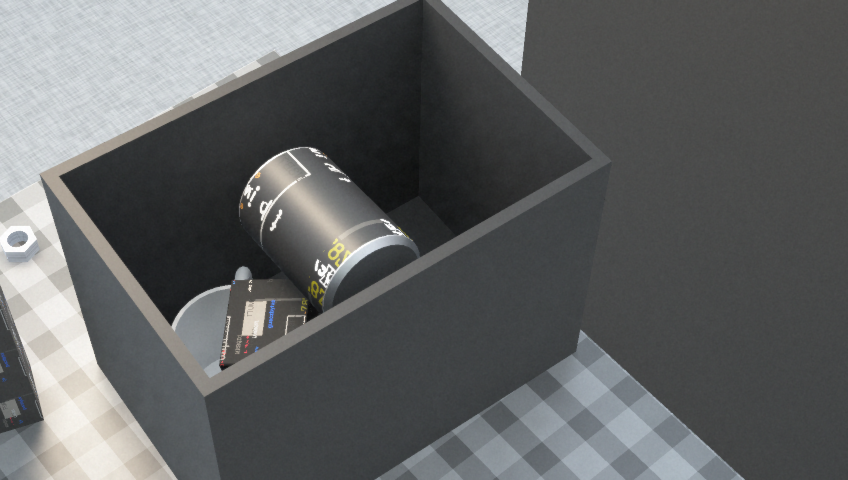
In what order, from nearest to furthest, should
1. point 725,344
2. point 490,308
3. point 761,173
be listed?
point 490,308, point 761,173, point 725,344

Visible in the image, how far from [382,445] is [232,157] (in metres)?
0.224

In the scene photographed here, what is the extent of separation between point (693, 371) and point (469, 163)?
0.696m

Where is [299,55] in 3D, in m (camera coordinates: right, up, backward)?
(-0.084, 0.124, -0.948)

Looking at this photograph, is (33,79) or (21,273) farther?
(33,79)

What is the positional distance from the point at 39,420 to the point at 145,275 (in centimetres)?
13.4

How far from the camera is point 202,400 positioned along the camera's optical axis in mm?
792

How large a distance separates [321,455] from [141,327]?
0.158 metres

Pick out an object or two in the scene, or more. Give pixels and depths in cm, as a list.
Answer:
- nut (16, 237): 111.9 cm

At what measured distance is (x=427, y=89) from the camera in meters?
1.048

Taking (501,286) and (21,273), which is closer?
(501,286)

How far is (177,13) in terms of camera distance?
2.251 m

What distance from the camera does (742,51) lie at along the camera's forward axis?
129.0 centimetres

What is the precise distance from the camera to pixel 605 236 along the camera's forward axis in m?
1.647

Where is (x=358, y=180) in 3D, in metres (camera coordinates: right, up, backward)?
(-0.051, 0.046, -1.087)

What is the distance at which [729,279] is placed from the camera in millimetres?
1494

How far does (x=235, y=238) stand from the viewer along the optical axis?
103.9 cm

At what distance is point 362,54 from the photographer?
0.985 meters
